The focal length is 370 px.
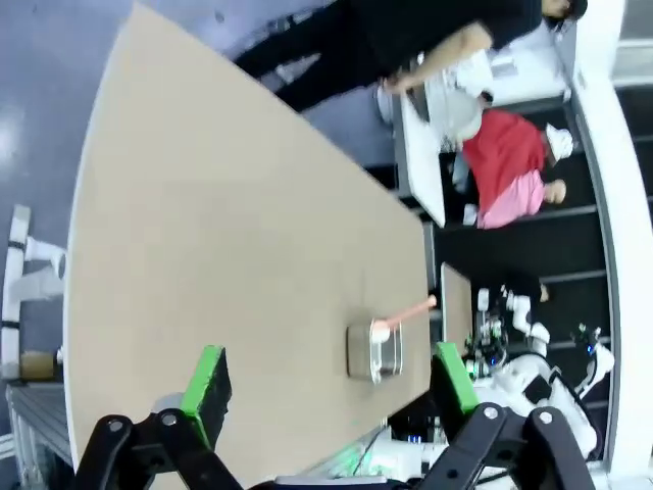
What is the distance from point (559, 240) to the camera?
3.447m

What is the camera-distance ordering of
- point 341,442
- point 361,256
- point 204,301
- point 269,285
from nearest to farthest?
point 204,301, point 269,285, point 341,442, point 361,256

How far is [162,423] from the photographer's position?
0.303 feet

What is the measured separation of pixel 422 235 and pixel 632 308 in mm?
3389

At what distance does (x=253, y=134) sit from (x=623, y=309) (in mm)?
4147

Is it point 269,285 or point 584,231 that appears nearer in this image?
point 269,285

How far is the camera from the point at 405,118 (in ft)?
4.509

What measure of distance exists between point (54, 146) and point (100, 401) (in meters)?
1.067

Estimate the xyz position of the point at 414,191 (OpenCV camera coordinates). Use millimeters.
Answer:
(331, -221, 1347)

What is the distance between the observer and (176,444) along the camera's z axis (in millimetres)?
86

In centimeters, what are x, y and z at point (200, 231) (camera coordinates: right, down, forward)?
(-14.6, -2.2, 41.4)

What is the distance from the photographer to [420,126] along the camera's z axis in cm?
157.9

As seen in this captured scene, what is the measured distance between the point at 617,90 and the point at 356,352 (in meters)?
4.539

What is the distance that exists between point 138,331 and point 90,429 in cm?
10.9

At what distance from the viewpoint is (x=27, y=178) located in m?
0.859

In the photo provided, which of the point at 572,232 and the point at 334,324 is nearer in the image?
the point at 334,324

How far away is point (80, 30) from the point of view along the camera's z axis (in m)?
0.986

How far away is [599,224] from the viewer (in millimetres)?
3231

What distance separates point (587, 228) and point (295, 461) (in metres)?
4.037

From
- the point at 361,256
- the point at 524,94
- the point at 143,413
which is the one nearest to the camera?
the point at 143,413

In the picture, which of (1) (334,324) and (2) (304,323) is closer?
(2) (304,323)

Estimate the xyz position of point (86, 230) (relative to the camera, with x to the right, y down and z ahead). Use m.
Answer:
(-0.218, -0.018, 0.288)

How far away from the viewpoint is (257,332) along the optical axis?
0.479 meters
